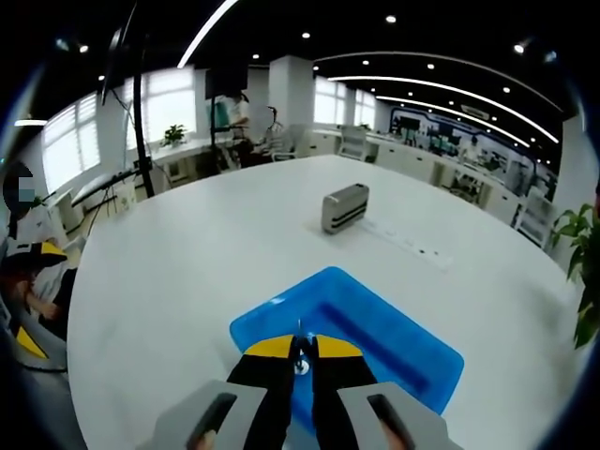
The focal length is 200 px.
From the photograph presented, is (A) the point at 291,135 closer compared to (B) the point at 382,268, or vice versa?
(B) the point at 382,268

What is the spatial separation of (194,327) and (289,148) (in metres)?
2.21

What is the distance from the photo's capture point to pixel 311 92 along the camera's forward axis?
11.361 ft

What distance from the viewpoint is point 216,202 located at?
44.6cm

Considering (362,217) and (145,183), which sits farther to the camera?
(145,183)

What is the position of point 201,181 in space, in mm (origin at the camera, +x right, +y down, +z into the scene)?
(-351, -206, 603)

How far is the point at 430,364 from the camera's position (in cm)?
12.4

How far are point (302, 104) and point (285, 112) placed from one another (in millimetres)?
490

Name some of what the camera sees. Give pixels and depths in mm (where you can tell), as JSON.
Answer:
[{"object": "tweezers", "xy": [300, 361]}, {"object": "blue container", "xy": [385, 352], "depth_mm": 162}]

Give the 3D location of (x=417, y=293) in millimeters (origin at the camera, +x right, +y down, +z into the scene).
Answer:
(157, 72, 231)

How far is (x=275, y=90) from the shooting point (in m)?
3.21

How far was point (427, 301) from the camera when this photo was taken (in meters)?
0.22

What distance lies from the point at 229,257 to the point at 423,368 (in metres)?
0.29

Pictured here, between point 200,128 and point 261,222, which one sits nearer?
point 261,222

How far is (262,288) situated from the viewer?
23.9 cm

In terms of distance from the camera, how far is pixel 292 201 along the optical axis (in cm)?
45.7

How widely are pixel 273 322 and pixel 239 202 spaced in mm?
345

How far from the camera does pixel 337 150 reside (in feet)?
9.19
